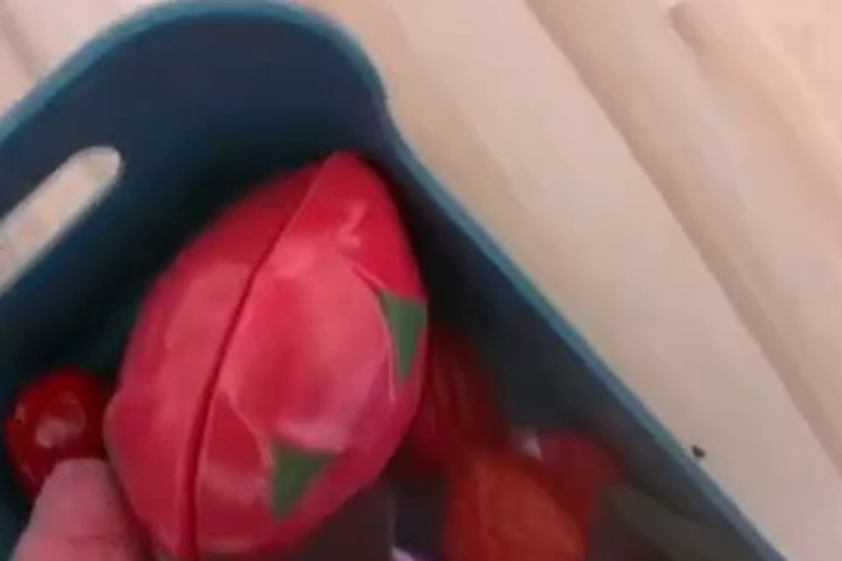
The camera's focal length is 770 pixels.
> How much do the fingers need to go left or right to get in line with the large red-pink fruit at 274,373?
left by 3.3 cm
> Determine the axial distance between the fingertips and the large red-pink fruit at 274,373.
approximately 0.7 cm
